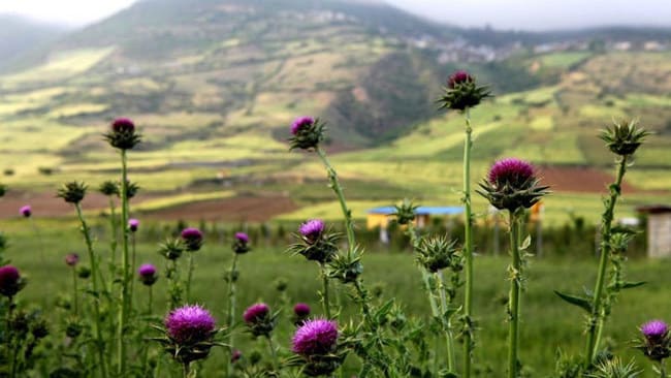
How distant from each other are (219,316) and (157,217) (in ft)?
206

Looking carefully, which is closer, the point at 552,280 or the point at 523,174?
the point at 523,174

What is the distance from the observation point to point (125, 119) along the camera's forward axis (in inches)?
197

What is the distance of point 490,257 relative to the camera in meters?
34.2

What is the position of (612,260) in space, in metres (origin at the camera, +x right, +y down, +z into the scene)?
(1.33, 0.34, 3.27)

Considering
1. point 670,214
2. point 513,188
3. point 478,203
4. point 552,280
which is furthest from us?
point 478,203

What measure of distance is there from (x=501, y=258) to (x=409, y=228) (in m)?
30.5

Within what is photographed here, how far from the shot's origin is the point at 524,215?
254 centimetres

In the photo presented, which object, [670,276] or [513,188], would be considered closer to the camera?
[513,188]

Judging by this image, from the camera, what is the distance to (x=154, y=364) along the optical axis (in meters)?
5.59

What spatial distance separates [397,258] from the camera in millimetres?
32312

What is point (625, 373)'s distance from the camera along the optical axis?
2434 millimetres

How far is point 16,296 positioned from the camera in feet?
16.9

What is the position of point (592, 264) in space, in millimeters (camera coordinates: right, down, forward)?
(10771, 3186, 28719)

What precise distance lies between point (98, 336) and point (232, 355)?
1097 mm

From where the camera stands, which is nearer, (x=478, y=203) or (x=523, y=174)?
(x=523, y=174)

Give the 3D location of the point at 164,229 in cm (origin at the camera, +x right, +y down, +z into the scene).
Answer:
(-1147, 274, 4594)

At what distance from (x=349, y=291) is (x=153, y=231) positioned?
4530 cm

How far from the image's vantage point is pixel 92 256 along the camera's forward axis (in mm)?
4527

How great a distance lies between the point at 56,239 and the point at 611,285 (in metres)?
49.2

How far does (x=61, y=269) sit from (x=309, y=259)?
25.9 metres

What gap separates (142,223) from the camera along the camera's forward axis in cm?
6309

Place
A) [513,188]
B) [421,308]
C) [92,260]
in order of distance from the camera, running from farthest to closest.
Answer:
[421,308]
[92,260]
[513,188]
